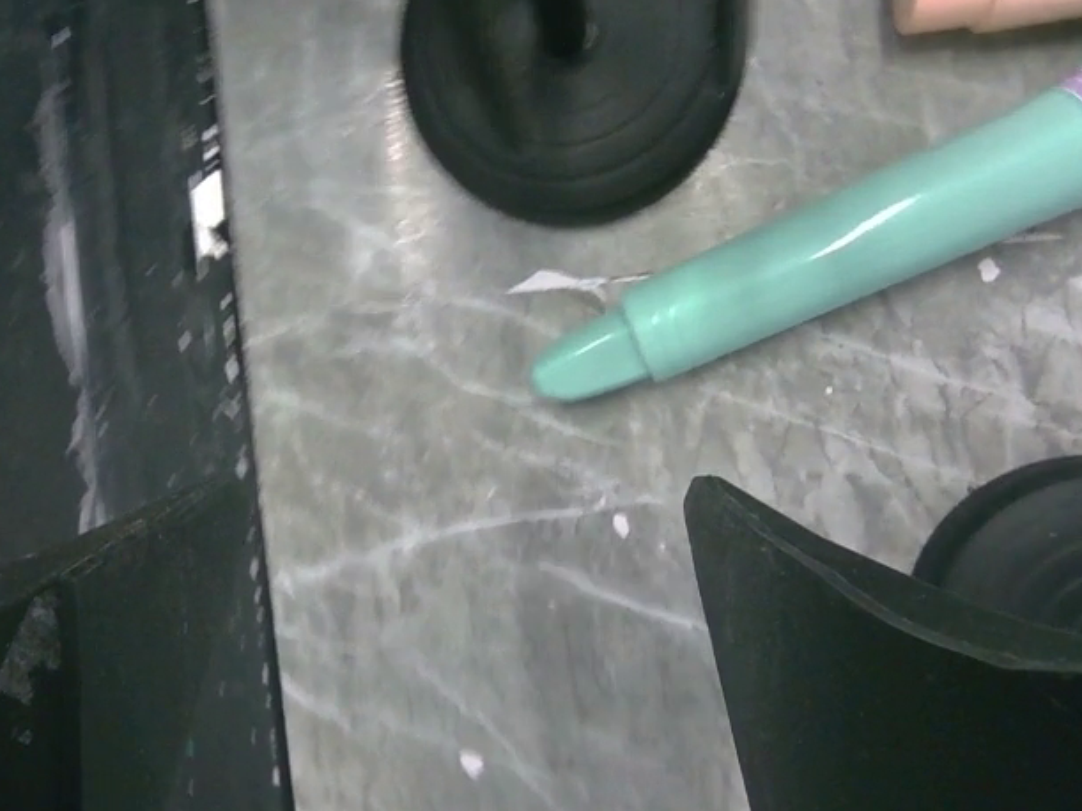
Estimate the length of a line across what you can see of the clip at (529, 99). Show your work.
True size ≈ 10.8 cm
Endpoints: (408, 99), (734, 99)
Size in pixels = 734 - 408 = 326 px
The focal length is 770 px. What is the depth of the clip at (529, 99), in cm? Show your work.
Depth = focal length * true size / size in pixels = 770 * 10.8 / 326 = 25.5 cm
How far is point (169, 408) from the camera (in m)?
0.293
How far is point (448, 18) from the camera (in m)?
0.252
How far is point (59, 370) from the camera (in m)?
0.298
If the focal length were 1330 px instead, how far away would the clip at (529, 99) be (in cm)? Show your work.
Depth = focal length * true size / size in pixels = 1330 * 10.8 / 326 = 44.1 cm
